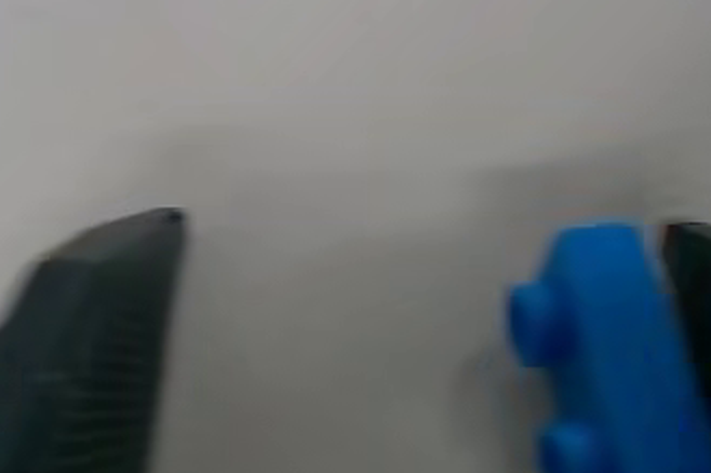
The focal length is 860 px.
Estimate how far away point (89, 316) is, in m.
0.071
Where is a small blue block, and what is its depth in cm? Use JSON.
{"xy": [616, 387], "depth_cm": 8.2}
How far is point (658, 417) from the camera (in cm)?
8.1
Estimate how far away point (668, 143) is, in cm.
10.9
